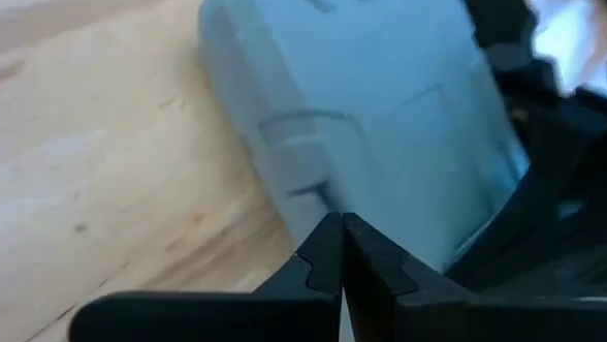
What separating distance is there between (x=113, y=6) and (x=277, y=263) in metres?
0.128

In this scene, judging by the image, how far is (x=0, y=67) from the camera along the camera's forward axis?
113 mm

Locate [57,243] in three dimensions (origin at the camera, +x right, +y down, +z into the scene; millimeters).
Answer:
(-87, 25, 115)

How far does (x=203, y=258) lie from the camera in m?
0.138

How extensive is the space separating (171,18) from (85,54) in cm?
3.9

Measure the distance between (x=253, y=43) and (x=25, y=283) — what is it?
112 mm

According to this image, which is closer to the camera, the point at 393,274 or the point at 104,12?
the point at 393,274

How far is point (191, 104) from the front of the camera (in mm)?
143

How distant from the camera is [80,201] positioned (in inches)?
4.72

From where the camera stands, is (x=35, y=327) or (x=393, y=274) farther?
(x=35, y=327)

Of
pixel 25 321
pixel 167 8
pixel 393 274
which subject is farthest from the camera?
pixel 167 8

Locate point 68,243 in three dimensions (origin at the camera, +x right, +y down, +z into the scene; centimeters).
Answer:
(-8.4, 2.6, 11.7)

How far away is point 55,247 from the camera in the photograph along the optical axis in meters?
0.115

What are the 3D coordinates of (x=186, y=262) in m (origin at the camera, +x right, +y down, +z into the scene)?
(-0.048, 0.037, 0.135)

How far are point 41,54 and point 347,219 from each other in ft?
0.407

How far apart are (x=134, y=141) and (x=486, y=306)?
0.132 m

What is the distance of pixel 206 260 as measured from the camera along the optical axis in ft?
0.456

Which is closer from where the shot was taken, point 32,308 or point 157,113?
point 32,308

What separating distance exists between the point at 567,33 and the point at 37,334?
0.447 metres

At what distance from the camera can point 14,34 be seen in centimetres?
11.6

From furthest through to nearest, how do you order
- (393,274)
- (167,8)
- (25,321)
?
(167,8) → (25,321) → (393,274)

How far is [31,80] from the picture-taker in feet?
0.384

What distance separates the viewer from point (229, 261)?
14.3cm
